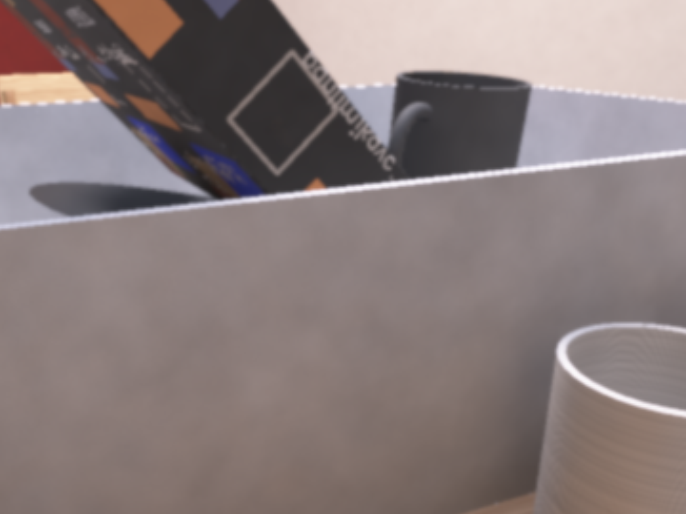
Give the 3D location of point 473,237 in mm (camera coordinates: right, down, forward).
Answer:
(54, -8, 307)

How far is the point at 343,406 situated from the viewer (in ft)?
0.987

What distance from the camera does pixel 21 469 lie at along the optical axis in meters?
0.242

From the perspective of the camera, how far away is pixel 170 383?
260mm

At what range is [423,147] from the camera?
475 mm

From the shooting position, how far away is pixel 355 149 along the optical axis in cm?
31.7

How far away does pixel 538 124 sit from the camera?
688mm

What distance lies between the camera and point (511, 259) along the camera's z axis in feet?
1.050

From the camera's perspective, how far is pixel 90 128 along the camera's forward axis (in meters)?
0.597

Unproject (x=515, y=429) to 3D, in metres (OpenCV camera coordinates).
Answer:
(0.084, 0.085, 0.353)

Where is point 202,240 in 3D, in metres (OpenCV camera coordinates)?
(-0.050, -0.006, 0.251)

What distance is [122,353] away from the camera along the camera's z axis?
0.813 ft
